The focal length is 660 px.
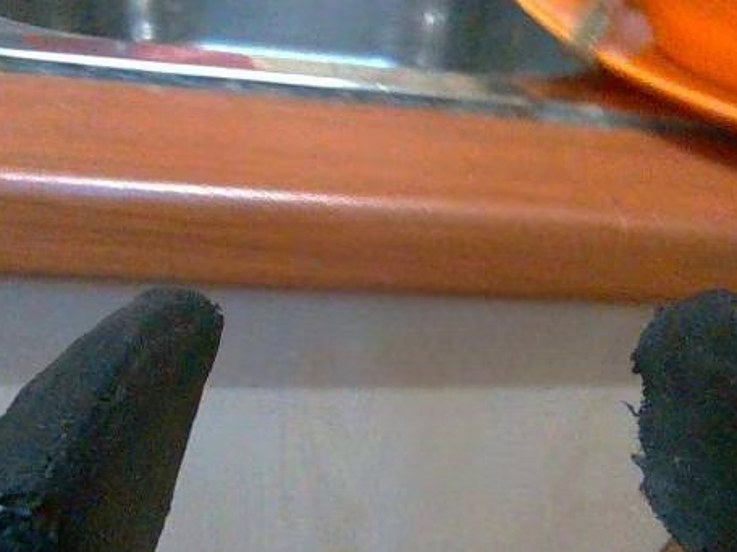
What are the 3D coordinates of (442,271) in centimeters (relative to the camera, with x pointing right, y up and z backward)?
(2.2, 0.1, -19.3)

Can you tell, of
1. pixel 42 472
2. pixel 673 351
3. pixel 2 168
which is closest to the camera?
pixel 42 472

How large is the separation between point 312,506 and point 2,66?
221 mm

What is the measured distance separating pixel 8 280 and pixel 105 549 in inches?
5.98

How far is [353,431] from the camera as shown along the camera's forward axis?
27.2 cm

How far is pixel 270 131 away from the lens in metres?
0.195

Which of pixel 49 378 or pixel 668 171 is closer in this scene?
pixel 49 378

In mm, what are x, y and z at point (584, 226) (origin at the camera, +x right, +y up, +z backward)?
(65, 15, -194)

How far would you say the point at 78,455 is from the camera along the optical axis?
0.206 feet

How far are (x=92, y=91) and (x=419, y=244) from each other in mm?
111

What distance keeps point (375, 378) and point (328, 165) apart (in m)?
0.096

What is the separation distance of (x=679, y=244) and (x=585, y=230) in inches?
1.30

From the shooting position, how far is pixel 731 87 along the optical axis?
27.0 centimetres

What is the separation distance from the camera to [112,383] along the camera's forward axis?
0.071 meters

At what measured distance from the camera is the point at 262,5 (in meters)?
0.604

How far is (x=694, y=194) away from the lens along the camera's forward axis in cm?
20.8

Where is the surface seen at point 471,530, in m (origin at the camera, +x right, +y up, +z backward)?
(0.053, -0.131, -0.339)

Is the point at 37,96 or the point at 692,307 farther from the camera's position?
the point at 37,96

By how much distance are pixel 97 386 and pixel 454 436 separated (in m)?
0.230

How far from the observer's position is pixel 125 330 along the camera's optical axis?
81 mm

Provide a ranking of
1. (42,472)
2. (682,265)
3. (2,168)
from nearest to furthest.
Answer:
1. (42,472)
2. (2,168)
3. (682,265)

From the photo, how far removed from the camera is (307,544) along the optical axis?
1.083 feet
